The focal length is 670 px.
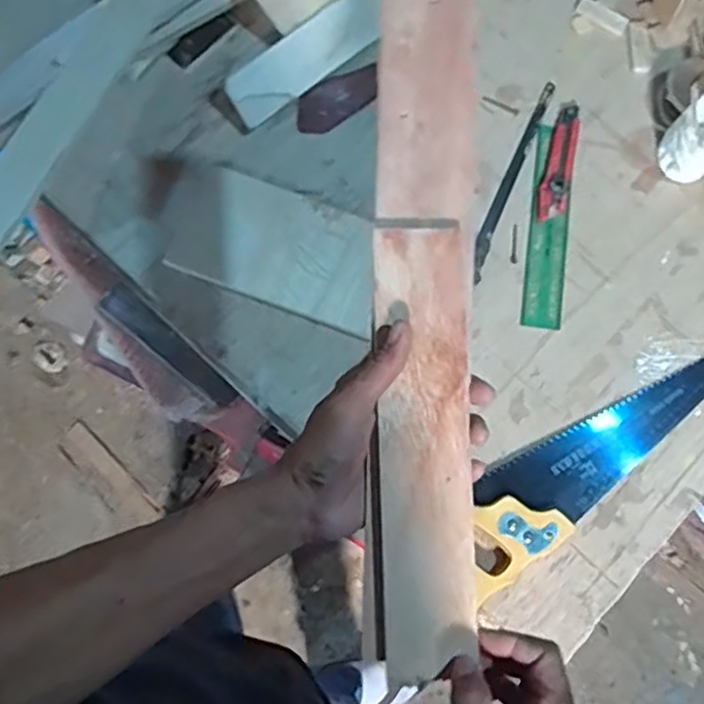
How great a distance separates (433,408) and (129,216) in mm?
535

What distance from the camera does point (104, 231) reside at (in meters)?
0.81

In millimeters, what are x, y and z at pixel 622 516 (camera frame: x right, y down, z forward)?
(296, 180, 704)

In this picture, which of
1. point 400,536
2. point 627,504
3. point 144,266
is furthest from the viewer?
point 144,266

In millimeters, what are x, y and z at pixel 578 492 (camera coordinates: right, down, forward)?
(245, 152, 702)

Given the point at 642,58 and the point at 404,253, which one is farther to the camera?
the point at 642,58

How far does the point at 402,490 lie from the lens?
0.41 meters

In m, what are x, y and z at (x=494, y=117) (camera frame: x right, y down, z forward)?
(0.174, -0.284, 0.815)

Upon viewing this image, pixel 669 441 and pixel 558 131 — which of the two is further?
pixel 558 131

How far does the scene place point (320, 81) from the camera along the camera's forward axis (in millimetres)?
817

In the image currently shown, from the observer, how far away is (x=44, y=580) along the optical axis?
0.38 meters

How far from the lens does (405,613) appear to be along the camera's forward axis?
16.01 inches

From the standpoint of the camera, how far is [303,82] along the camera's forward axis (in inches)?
32.12

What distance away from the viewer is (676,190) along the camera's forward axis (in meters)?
0.79

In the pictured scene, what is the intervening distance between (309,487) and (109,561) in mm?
116

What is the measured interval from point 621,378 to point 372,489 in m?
0.44

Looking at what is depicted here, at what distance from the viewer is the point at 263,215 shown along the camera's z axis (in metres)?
0.79

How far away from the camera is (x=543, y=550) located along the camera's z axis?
26.97 inches

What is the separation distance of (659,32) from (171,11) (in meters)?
0.60

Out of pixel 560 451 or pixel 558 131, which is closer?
pixel 560 451

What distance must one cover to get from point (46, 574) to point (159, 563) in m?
0.06

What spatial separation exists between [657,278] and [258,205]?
1.548 ft

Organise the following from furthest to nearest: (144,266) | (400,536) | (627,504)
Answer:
(144,266) > (627,504) > (400,536)
